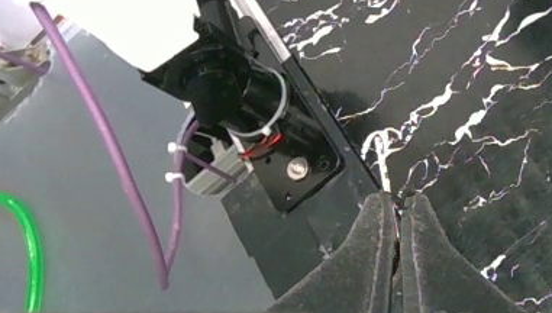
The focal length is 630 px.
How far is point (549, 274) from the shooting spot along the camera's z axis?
391 millimetres

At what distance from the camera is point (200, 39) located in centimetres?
43.5

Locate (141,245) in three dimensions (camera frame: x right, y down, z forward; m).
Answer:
(-0.118, 0.080, 0.614)

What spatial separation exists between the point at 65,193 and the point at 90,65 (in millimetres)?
143

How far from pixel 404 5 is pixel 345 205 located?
17.5 centimetres

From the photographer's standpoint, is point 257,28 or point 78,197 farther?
point 78,197

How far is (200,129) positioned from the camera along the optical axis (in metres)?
0.58

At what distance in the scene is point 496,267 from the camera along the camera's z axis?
414mm

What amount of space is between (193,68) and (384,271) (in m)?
0.37

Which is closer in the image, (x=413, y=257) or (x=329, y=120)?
(x=413, y=257)

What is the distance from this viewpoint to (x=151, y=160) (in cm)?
63.7

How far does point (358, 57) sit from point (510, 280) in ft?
0.75

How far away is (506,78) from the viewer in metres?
0.45

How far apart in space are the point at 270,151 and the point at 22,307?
30.6 cm

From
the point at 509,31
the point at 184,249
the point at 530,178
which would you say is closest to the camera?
the point at 530,178

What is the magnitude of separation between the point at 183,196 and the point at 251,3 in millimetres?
195

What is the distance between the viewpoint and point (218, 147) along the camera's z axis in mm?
579

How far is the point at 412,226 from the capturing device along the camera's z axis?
11.8 centimetres

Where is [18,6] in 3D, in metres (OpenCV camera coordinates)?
(-0.291, -0.175, 0.789)

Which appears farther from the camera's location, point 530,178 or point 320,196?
point 320,196

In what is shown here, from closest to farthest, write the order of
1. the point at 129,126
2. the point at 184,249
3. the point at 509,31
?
1. the point at 509,31
2. the point at 184,249
3. the point at 129,126

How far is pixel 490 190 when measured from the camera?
43.1 cm

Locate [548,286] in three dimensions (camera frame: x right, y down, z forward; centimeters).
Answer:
(17.8, 8.6, 39.0)
